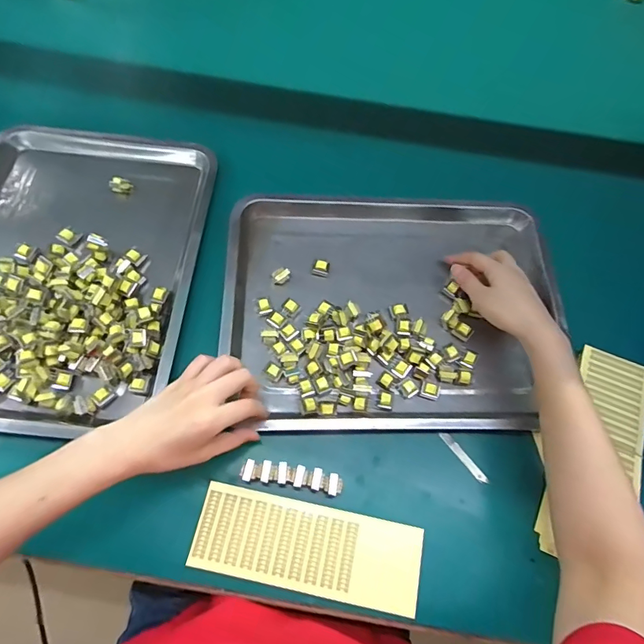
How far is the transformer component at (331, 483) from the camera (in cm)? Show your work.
Endpoints: (333, 472), (333, 497)
Real size ~ 2.4 cm
Size in the image = 497 - 472 = 25 px
Focal length ~ 440 px
Depth = focal length * real size / size in the image = 440 * 2.4 / 25 = 42.2 cm
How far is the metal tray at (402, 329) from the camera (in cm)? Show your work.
Endpoints: (219, 323), (566, 323)
Real size ~ 40.8 cm
Size in the image = 566 - 219 = 347 px
Depth = focal length * real size / size in the image = 440 * 40.8 / 347 = 51.7 cm
